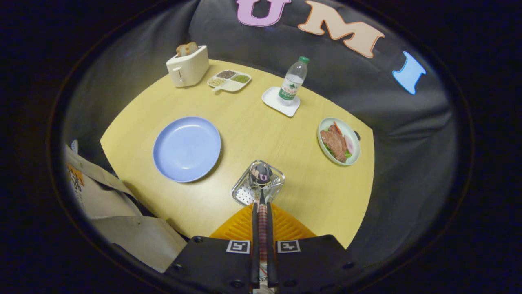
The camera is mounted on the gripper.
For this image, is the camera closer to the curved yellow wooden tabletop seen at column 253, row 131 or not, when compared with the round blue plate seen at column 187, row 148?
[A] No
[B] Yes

A

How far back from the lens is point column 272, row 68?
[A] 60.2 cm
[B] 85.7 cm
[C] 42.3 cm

A

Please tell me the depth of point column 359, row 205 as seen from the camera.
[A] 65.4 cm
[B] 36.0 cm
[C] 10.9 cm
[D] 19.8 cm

B

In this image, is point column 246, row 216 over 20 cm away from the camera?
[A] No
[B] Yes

A

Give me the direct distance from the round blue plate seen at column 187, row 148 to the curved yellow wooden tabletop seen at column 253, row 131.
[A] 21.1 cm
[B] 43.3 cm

A

